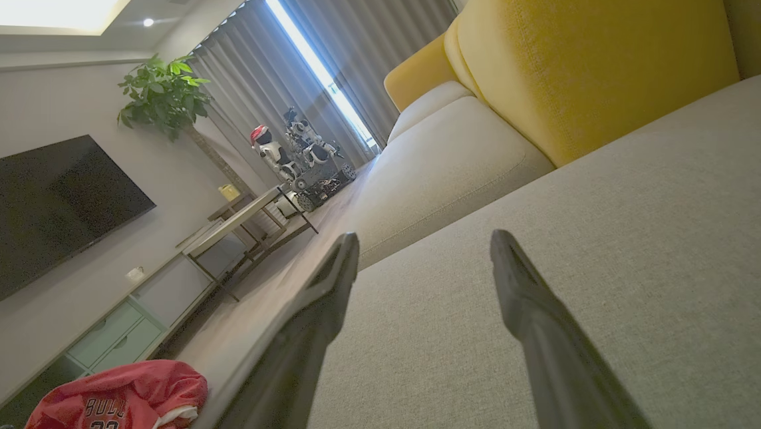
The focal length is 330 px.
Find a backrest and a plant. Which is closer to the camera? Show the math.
Backrest: pixel (595, 44), depth ~ 49.2 cm
Plant: pixel (169, 100), depth ~ 307.7 cm
Compare the depths: 49.2 < 307.7
Answer: backrest
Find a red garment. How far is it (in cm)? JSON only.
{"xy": [125, 396], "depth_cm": 42.4}
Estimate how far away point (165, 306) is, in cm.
215.6
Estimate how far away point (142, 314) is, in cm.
200.0
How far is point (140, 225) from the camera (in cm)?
258.3
